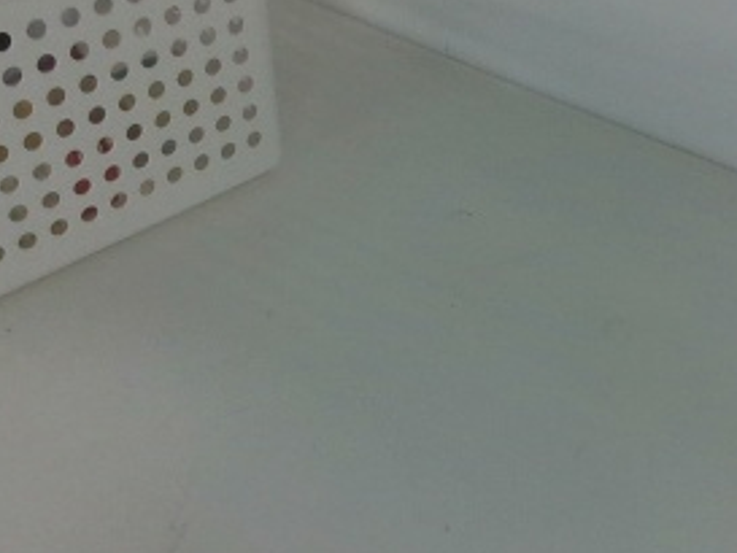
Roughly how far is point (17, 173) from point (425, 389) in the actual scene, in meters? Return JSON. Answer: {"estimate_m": 0.198}
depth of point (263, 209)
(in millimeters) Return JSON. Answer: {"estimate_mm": 656}
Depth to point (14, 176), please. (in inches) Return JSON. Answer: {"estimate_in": 21.9}
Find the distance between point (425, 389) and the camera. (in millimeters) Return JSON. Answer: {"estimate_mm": 540}
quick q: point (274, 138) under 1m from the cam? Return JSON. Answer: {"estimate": true}
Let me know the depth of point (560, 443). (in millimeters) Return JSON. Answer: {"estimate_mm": 505}
